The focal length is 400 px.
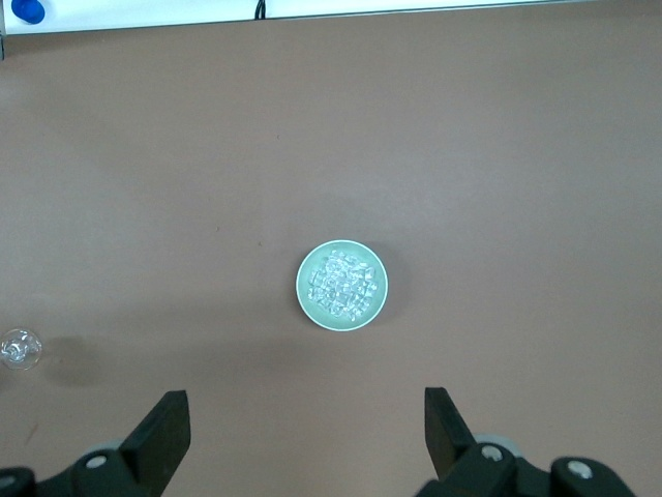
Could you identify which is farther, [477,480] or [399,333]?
[399,333]

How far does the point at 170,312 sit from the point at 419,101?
0.523 m

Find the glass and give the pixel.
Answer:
(19, 349)

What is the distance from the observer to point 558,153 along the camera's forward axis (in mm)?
631

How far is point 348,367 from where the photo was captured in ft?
2.110

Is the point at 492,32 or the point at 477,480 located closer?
the point at 477,480

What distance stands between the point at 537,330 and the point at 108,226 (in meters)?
0.712

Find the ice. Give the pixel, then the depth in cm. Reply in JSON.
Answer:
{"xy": [343, 285], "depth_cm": 61.6}

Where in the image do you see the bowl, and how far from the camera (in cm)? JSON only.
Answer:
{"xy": [304, 287], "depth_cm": 61.2}

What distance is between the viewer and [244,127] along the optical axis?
2.093 ft

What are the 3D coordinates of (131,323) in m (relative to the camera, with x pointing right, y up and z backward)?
(-0.328, -0.119, -0.647)

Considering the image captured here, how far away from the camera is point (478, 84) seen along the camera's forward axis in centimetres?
63.1

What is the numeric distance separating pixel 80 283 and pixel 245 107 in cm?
39.3

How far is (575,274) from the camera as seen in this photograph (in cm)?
63.5

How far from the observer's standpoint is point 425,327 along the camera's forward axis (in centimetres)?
64.0

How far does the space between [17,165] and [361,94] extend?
1.870ft

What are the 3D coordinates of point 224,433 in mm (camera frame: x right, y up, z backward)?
(-177, -298, -649)

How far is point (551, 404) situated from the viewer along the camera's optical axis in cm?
64.0

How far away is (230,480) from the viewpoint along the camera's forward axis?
65.0 centimetres
